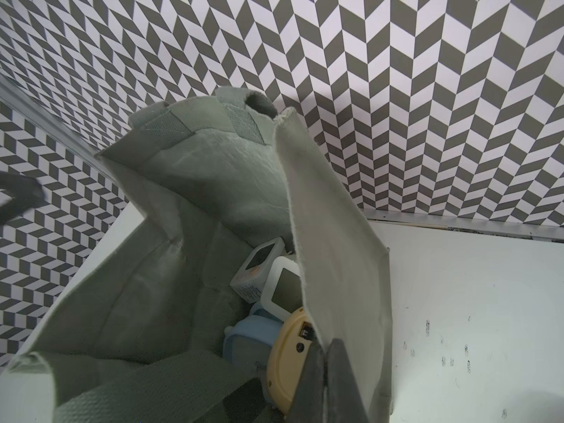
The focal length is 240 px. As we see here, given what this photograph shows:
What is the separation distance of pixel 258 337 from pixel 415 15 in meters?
0.350

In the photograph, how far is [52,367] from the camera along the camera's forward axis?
6.27 inches

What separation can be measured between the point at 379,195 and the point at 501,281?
225 mm

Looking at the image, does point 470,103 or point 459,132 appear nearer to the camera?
point 470,103

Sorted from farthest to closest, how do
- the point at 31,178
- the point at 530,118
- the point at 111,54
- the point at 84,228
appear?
1. the point at 84,228
2. the point at 31,178
3. the point at 111,54
4. the point at 530,118

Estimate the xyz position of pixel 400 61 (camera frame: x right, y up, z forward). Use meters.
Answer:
(0.129, 0.151, 0.248)

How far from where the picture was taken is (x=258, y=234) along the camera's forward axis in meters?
0.371

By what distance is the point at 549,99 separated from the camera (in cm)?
21.8

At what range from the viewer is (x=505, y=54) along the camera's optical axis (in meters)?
0.208

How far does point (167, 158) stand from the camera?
0.814ft

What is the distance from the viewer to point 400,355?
320 mm

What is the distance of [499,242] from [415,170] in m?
0.189

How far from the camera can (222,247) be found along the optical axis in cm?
33.5

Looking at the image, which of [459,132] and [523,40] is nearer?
[523,40]

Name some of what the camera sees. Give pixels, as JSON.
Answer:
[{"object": "round tan alarm clock", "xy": [284, 362]}]

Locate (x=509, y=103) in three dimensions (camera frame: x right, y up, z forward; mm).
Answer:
(250, 111, 237)

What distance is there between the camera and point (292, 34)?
270 millimetres

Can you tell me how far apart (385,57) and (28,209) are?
2.572 ft
